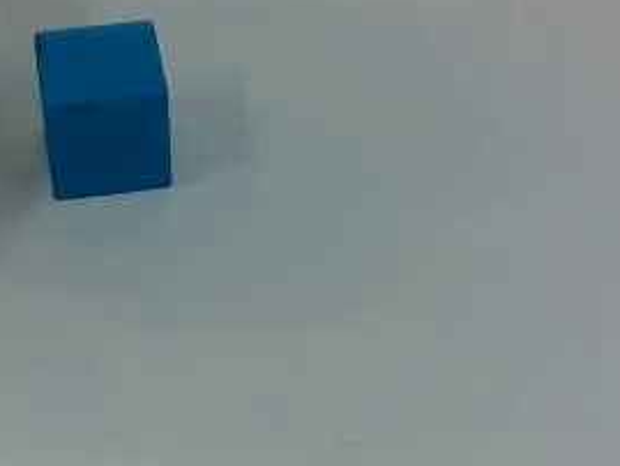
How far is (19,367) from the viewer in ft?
1.675

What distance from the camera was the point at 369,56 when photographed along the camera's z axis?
2.155 feet

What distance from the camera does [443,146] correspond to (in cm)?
61.2

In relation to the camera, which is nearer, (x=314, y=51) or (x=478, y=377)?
(x=478, y=377)

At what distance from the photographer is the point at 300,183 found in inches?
23.29

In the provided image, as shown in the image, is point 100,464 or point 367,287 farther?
point 367,287

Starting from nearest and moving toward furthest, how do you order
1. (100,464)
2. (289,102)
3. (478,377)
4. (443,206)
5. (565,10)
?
(100,464)
(478,377)
(443,206)
(289,102)
(565,10)

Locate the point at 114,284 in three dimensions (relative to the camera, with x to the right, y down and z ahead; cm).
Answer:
(-7.6, 2.0, 54.5)

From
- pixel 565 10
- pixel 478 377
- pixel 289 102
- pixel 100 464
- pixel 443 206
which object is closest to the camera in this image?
pixel 100 464

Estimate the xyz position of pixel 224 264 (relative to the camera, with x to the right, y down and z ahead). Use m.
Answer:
(-0.033, 0.012, 0.556)

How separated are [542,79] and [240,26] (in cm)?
13.8

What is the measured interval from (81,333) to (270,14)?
0.216 m

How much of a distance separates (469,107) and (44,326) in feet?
0.710

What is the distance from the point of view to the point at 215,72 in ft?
2.116

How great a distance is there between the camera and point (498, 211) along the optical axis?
1.917 ft

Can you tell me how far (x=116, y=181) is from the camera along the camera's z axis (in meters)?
0.579

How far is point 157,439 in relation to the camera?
1.604 ft

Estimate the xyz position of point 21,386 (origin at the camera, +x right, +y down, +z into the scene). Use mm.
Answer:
(-105, 55, 504)

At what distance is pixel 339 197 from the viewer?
58.7 cm

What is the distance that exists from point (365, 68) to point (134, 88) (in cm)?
13.3

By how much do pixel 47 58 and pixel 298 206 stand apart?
117 millimetres

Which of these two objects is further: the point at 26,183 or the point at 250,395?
the point at 26,183

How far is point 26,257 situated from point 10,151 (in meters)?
0.067
